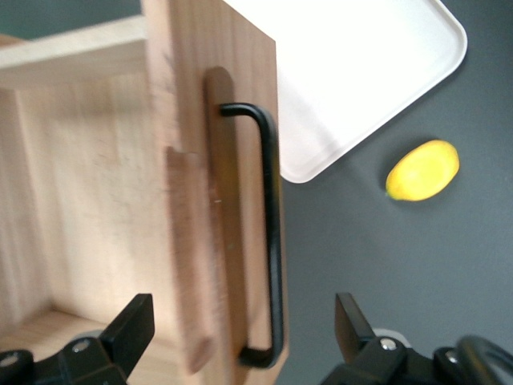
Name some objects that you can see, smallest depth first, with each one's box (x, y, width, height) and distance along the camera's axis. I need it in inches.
wooden cabinet: [0, 0, 288, 384], 11.7 in
yellow lemon: [386, 140, 73, 61], 13.2 in
white tray: [225, 0, 242, 183], 15.2 in

